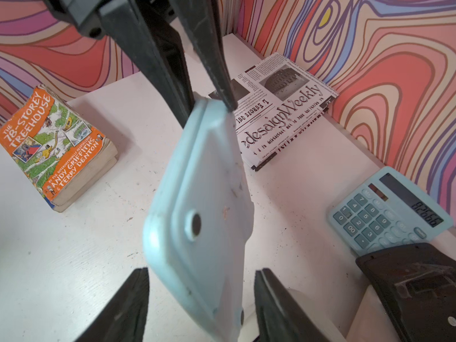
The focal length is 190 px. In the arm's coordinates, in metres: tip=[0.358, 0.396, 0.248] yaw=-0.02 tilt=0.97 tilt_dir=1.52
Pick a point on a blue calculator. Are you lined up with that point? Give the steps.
Blue calculator: pixel (388, 214)
Spot straight below the gripper: (199, 283)
Error right in the picture ≈ 0.322 m
Error up in the picture ≈ 0.099 m
Picture right, in the arm's axes = (cos(yaw), sin(yaw)) = (cos(-0.02), sin(-0.02)) = (1.000, -0.020)
Picture up, in the arm's axes = (-sin(yaw), cos(yaw)) = (0.020, 1.000)
Move = error right × picture right + error up × picture up = 0.322 × (1.000, -0.020) + 0.099 × (0.020, 1.000) = (0.324, 0.093) m
Goal = tip + move = (0.358, 0.396) + (0.324, 0.093) = (0.682, 0.489) m
Length of the move = √(0.324² + 0.093²) = 0.337 m
Lined up (within 0.02 m)? 0.337 ≥ 0.02, so no
